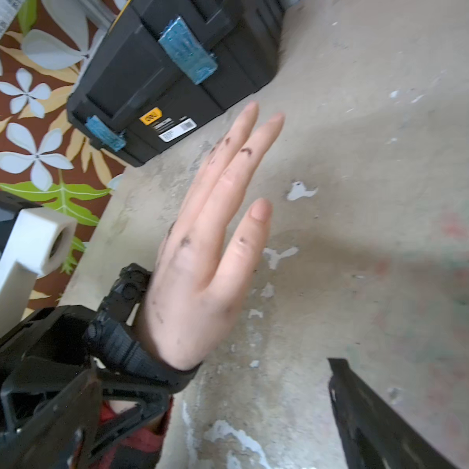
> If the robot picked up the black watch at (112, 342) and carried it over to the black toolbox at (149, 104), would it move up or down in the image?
up
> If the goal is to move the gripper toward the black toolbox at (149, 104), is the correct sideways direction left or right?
left
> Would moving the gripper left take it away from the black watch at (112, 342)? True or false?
false
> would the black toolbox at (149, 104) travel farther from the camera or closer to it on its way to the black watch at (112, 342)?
closer
